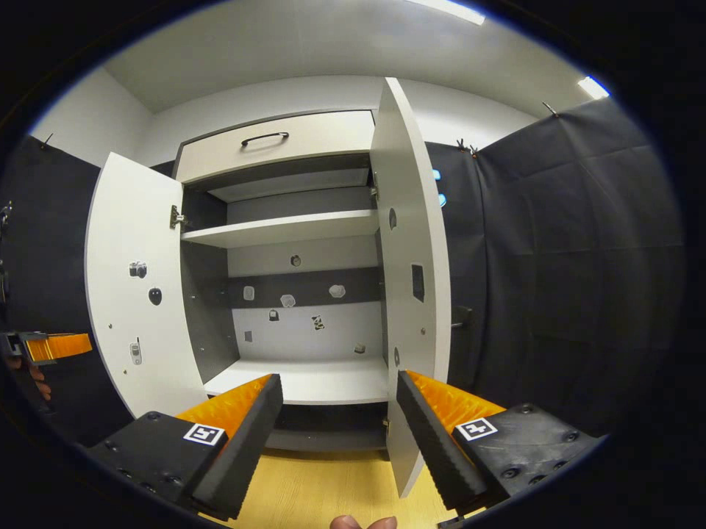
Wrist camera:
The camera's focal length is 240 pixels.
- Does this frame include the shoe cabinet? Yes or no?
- Yes.
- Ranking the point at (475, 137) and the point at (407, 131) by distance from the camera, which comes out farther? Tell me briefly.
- The point at (475, 137) is the farther one.
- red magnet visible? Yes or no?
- No.
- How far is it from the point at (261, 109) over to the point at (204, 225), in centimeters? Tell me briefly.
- Approximately 112.3 cm.
